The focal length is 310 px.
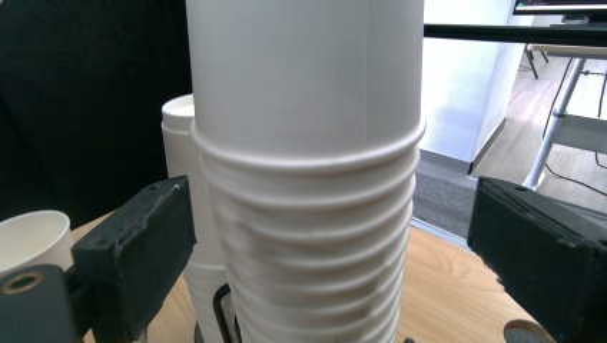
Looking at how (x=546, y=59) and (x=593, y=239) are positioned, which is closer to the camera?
(x=593, y=239)

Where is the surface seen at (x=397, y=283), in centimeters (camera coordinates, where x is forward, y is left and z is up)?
(13.2, -4.0, -4.8)

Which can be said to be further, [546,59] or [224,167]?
[546,59]

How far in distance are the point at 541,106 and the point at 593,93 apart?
1098mm

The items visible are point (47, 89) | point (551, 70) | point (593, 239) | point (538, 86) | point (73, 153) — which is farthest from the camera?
point (551, 70)

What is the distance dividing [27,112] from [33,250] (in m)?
0.861

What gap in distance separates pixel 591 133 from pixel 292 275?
1744mm

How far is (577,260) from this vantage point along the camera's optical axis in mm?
61

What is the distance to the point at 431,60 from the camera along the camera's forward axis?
5.070ft

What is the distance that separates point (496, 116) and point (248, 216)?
2116 millimetres

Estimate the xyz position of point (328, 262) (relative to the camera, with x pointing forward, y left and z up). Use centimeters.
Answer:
(10.4, -0.9, -3.0)

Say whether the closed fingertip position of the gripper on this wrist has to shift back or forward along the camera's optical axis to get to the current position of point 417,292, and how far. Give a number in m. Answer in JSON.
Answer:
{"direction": "forward", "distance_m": 0.237}

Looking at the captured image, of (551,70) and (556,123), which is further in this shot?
(551,70)

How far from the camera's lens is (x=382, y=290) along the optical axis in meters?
0.123

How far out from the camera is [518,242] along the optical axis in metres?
0.075

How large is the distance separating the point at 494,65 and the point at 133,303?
67.05 inches

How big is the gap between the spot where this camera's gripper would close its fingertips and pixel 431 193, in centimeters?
158.8

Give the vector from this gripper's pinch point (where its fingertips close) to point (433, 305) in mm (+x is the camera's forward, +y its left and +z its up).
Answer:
(221, -131, -138)

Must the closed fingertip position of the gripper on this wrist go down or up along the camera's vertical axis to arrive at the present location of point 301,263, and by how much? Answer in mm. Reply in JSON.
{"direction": "down", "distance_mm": 24}

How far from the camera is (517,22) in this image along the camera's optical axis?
1268mm

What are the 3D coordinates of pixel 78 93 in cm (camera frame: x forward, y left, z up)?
(100.2, 73.0, 25.2)

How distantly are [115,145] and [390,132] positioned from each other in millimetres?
1262

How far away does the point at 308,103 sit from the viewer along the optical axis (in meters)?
0.070

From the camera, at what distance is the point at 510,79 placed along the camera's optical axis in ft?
5.967

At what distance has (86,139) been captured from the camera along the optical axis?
1.066 meters

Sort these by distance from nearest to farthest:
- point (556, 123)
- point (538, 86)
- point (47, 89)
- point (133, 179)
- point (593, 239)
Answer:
point (593, 239) → point (47, 89) → point (133, 179) → point (556, 123) → point (538, 86)

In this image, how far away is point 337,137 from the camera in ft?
0.269
